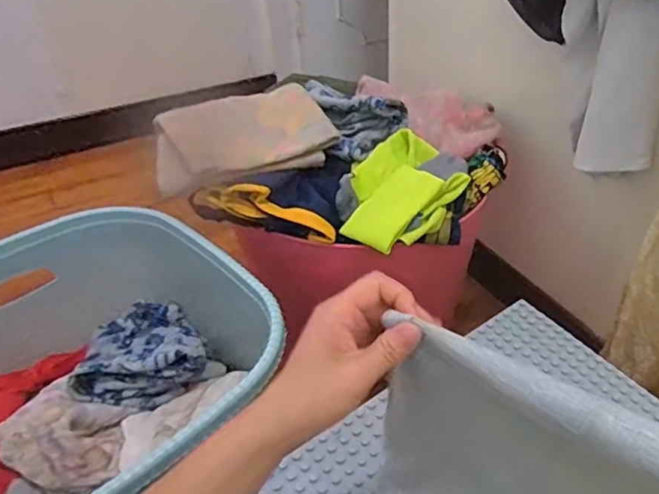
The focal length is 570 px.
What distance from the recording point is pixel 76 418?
77.0cm

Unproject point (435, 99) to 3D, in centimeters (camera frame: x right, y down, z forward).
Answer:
(18.9, -25.6, 97.9)

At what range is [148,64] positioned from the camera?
5.848 ft

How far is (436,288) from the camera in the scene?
81.0 centimetres

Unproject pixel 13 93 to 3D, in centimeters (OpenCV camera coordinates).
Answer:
(-69.2, -34.9, 149.2)

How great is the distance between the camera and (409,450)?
18.14 inches

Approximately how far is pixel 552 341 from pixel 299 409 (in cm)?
44.5

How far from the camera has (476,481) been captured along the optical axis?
419 mm

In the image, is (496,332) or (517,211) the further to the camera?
(517,211)

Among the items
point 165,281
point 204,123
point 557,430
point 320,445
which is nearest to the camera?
point 557,430

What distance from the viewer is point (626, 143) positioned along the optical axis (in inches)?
28.33

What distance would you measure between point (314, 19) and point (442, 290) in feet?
3.823

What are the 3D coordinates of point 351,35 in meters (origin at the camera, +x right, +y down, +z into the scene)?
(0.082, -0.637, 1.760)

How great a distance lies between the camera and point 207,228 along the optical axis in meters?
1.412

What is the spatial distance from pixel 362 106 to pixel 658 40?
417 mm

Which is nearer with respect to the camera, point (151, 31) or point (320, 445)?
point (320, 445)

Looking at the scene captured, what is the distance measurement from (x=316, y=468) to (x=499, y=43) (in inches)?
30.81

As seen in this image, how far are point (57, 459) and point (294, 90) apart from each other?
0.578 meters

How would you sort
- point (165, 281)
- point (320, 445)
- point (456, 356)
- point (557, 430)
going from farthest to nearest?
point (165, 281), point (320, 445), point (456, 356), point (557, 430)

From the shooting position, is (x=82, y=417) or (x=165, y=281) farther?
(x=165, y=281)

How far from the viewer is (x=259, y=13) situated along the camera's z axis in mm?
1738

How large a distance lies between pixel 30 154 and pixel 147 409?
104.2 cm

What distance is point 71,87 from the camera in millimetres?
1608
